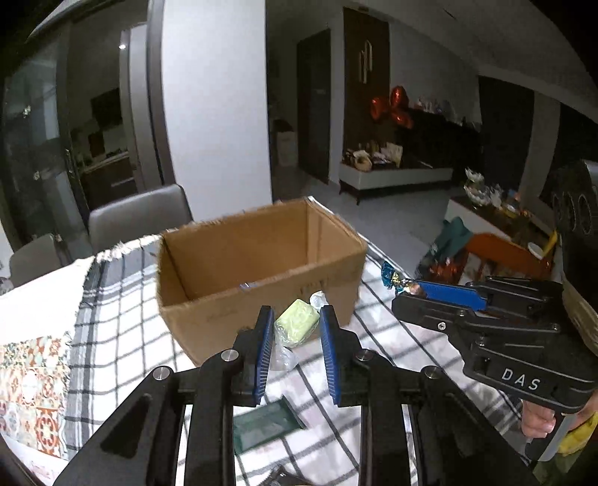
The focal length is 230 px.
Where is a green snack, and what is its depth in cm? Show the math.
Pixel: (298, 321)
Opposite edges: (281, 338), (313, 306)
Apparent span = sqrt((313 - 281)^2 + (338 - 306)^2) = 45 px
True span: about 2.5 cm
Distance from the camera = focal length * true span / apparent span = 230 * 2.5 / 45 = 12.8 cm
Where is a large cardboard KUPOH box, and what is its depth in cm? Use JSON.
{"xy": [223, 268], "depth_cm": 35.2}
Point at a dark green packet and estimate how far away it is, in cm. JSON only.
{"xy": [273, 421], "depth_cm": 21.7}
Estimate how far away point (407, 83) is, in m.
2.07
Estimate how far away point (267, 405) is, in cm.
23.4
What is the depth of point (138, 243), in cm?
53.9
